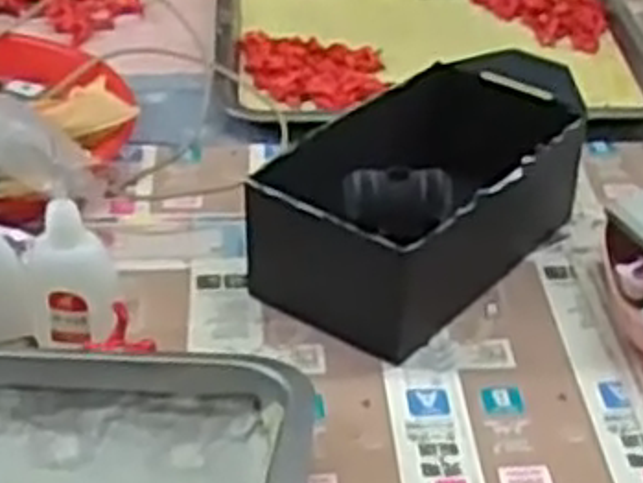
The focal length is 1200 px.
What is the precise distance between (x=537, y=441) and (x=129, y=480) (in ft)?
0.603

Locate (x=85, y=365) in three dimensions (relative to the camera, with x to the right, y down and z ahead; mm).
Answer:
(-105, 56, 546)

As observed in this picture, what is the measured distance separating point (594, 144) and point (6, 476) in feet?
1.419

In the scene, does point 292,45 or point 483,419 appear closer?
point 483,419

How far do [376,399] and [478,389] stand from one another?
50 millimetres

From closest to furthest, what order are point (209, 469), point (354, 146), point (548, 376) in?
point (209, 469) → point (548, 376) → point (354, 146)

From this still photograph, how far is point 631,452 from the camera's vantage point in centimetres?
53.7

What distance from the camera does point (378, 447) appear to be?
539 millimetres

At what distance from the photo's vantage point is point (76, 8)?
0.901m

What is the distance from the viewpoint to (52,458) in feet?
1.743

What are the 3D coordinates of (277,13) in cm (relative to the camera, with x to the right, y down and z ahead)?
(-3.2, -16.8, 92.0)

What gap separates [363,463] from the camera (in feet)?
1.737

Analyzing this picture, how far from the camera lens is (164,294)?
0.639 metres

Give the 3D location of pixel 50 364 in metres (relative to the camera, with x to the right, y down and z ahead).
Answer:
(-0.120, 0.055, 0.544)

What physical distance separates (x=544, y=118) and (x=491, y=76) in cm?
4.0

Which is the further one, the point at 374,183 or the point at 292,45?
the point at 292,45

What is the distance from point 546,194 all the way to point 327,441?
0.691ft

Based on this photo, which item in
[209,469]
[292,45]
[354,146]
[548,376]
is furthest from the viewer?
[292,45]

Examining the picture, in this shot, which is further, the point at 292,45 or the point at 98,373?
the point at 292,45

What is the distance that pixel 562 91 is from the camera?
67.6 cm

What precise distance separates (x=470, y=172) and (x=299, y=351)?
17.4cm

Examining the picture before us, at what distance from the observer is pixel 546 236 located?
681mm

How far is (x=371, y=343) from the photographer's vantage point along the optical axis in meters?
0.592
